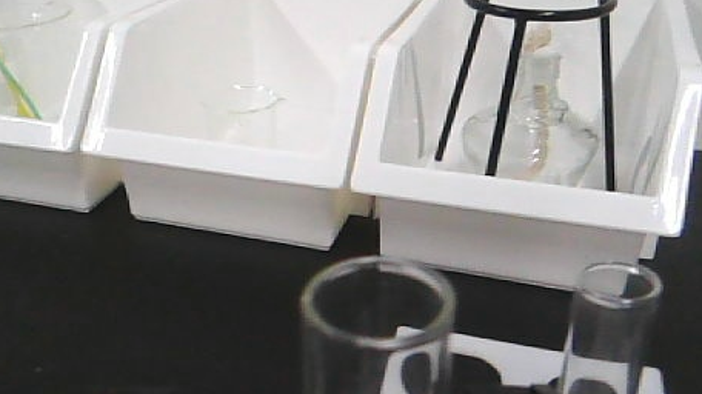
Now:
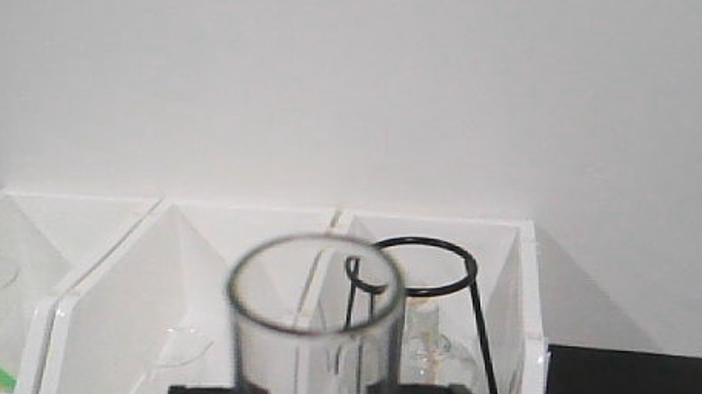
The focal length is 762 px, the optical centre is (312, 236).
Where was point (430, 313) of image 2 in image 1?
[550, 59]
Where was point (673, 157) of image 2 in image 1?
out of view
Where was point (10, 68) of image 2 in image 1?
out of view
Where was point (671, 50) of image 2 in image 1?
out of view
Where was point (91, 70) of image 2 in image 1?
out of view
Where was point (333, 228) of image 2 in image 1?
out of view
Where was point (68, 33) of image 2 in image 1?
out of view
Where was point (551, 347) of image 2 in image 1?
hidden
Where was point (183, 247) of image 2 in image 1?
[256, 18]
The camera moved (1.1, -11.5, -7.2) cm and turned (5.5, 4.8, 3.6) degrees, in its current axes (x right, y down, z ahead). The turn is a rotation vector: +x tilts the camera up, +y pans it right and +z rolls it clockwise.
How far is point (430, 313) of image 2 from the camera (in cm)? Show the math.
Same point in image 1: (550, 59)
Lens distortion: small
Without the rotation = (550, 59) rotated by (-5.5, -4.8, -3.6) degrees = (469, 126)
Shift in y = 126 − 313 = -187 px
Pixels from centre = 126 − 236 = -110 px
Depth = (focal length × move down − pixels from centre × move ahead) / shift = (762 × (-11.5) − (-110) × (-7.2)) / (-187) = (-8763 − 792) / (-187) = -9555 / (-187) = 51.1 cm
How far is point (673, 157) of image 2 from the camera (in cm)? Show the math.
Same point in image 1: out of view, so can't triangulate
Depth by eye ≈ 56.5 cm
